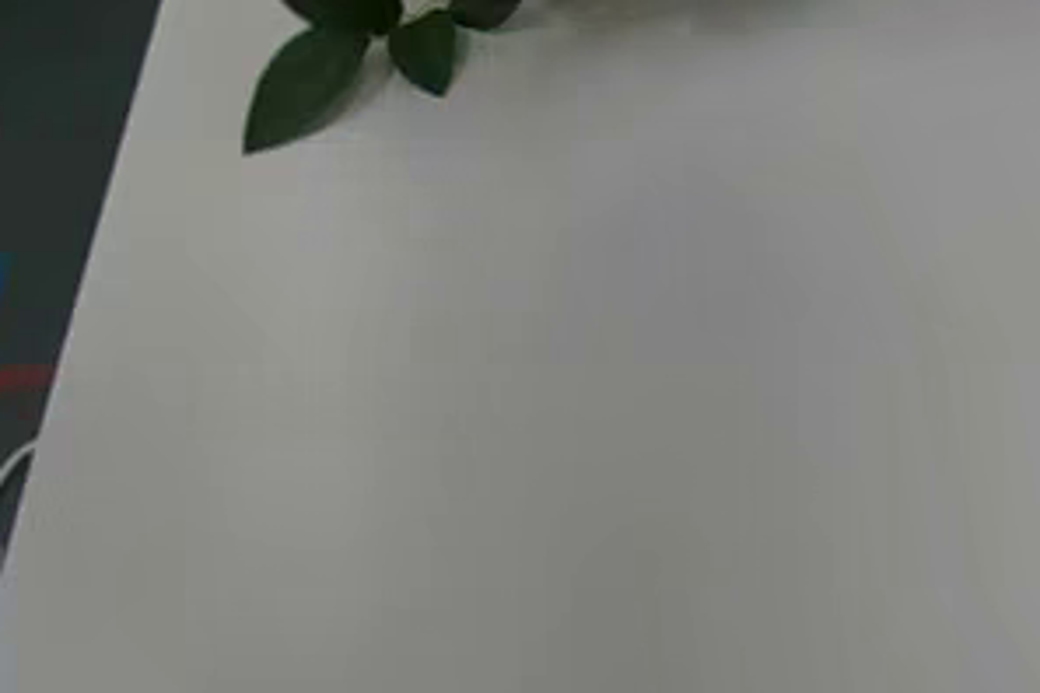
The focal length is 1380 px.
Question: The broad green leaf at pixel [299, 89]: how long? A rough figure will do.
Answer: 70 mm.

